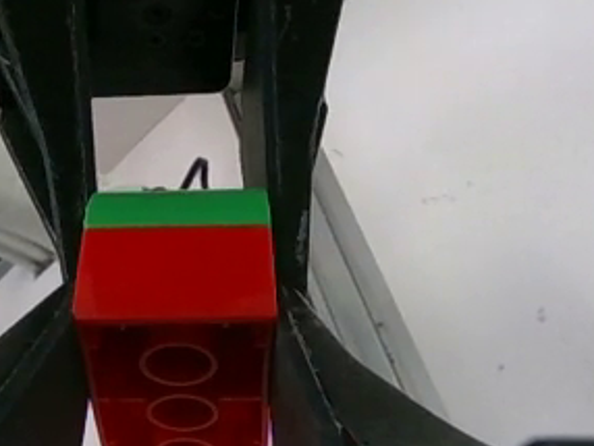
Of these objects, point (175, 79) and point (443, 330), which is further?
point (443, 330)

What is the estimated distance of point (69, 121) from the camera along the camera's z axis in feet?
0.49

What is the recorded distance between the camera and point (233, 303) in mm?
127

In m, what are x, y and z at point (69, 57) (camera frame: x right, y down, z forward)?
(-0.043, -0.031, 0.149)

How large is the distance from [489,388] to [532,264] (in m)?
0.08

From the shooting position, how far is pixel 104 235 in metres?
0.13

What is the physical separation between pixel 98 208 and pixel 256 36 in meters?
0.05

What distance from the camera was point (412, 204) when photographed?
62.3 centimetres

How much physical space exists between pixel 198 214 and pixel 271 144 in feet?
0.09

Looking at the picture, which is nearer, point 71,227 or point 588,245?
point 71,227

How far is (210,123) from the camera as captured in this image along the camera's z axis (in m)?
0.83

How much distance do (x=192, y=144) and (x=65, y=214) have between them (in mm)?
687

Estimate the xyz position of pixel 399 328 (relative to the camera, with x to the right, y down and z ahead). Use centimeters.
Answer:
(7.0, 7.4, 58.4)

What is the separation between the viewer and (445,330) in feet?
1.83

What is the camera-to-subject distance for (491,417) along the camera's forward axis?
1.678ft

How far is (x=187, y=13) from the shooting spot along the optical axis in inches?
7.64

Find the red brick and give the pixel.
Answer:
(173,349)

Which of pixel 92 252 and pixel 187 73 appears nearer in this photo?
pixel 92 252
